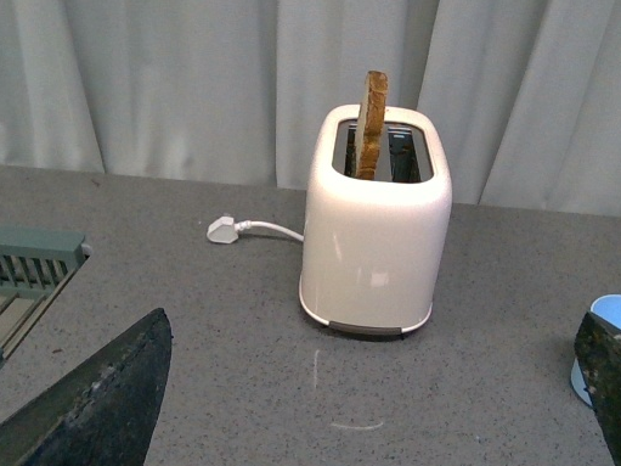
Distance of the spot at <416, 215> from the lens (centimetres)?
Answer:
40.0 cm
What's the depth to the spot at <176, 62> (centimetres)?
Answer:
66.7 cm
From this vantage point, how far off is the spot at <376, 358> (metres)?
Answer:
0.463 m
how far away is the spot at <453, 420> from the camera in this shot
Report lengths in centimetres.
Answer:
40.9 cm
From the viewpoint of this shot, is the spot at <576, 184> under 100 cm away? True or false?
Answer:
True
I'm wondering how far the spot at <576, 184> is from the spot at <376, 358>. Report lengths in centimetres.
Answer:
44.0 cm
